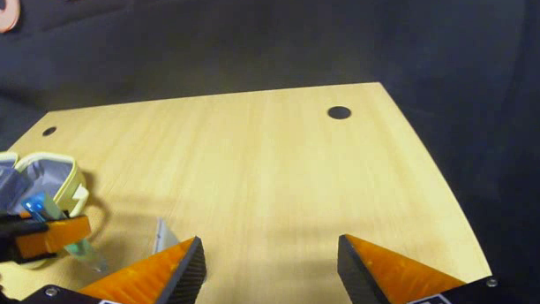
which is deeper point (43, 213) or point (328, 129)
point (328, 129)
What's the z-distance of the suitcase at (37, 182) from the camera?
approx. 49.5 centimetres
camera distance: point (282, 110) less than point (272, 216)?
no
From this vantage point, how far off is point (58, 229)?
approx. 21.1 centimetres
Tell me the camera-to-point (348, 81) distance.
approx. 69.9 centimetres
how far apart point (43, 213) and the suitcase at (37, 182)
approx. 41.8 centimetres
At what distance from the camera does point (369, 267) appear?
approx. 12.0 centimetres
